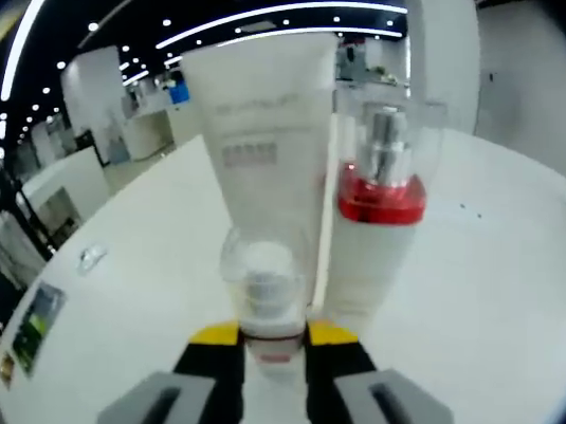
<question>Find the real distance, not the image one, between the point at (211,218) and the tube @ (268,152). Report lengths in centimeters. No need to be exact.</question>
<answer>roughly 23 centimetres</answer>
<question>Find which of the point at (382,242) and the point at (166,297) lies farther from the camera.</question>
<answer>the point at (166,297)</answer>
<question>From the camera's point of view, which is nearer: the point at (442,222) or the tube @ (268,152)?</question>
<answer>the tube @ (268,152)</answer>
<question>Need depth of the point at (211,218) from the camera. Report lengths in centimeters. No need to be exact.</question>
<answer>roughly 29 centimetres</answer>
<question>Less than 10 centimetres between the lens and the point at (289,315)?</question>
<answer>yes</answer>
